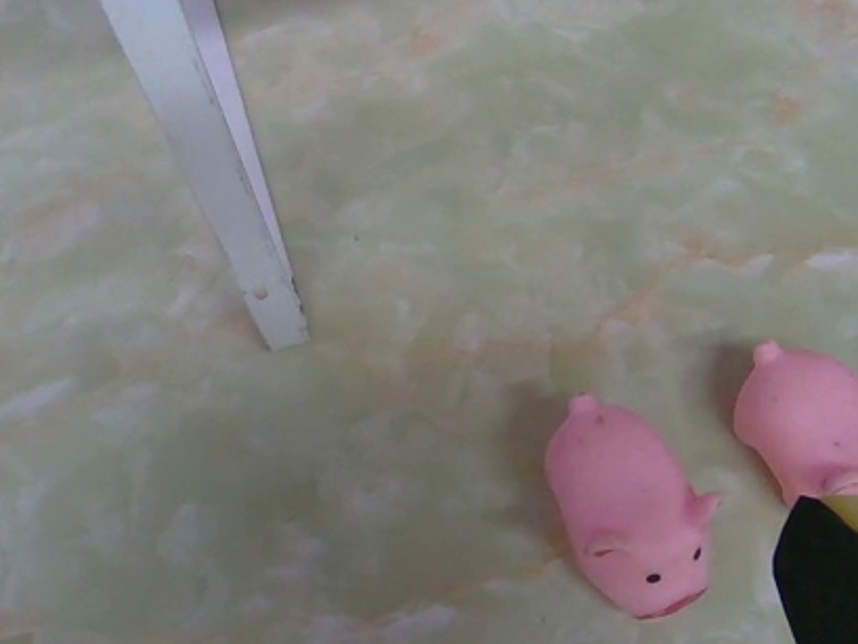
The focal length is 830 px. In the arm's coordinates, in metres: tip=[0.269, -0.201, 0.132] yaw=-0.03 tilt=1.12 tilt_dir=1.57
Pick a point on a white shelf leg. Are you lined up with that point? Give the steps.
White shelf leg: at (160, 59)
Going straight down, the gripper lands at: (416, 639)
Error right in the picture ≈ -0.039 m
Error up in the picture ≈ 0.073 m
Picture right, in the arm's axes = (cos(yaw), sin(yaw)) = (cos(-0.03), sin(-0.03)) = (1.000, -0.030)
Picture up, in the arm's axes = (-sin(yaw), cos(yaw)) = (0.030, 1.000)
Move = error right * picture right + error up * picture up = -0.039 * (1.000, -0.030) + 0.073 * (0.030, 1.000) = (-0.037, 0.074) m
Target = tip + move = (0.269, -0.201) + (-0.037, 0.074) = (0.232, -0.127) m
Length of the move = sqrt((-0.037)^2 + 0.074^2) = 0.083 m
Lined up (within 0.02 m)? 0.083 >= 0.02, so no
